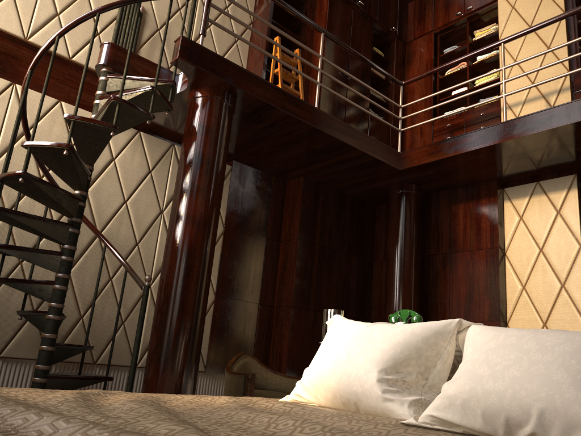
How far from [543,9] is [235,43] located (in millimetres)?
2832

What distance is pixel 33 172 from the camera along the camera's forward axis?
3.38m

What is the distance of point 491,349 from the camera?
1.14 m

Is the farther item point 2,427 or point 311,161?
point 311,161

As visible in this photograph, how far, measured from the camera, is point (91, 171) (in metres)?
3.06

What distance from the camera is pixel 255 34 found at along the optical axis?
4.83 metres

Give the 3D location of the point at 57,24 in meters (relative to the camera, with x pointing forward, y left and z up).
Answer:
(3.64, 1.69, 1.40)

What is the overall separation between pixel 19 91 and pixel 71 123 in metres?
1.04

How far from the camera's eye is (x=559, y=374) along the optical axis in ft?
3.23

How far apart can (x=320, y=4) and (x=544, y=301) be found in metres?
3.51

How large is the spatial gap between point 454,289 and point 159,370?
270 centimetres

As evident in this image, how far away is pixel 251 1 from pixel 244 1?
0.10m

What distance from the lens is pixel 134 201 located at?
3.83m

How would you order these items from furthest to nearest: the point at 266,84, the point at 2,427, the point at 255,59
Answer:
the point at 255,59 → the point at 266,84 → the point at 2,427

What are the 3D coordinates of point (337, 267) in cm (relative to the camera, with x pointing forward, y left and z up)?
(483, -45, -48)

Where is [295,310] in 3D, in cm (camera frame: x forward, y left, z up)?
(441, -5, -81)

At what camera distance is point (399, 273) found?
4459 mm

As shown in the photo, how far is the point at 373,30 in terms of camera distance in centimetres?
561

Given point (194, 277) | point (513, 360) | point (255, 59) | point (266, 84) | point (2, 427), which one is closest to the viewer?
point (2, 427)

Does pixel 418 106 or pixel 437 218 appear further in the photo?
pixel 418 106

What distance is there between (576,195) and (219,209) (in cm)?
279

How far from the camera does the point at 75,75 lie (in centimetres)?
378

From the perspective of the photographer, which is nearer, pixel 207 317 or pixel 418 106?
pixel 207 317
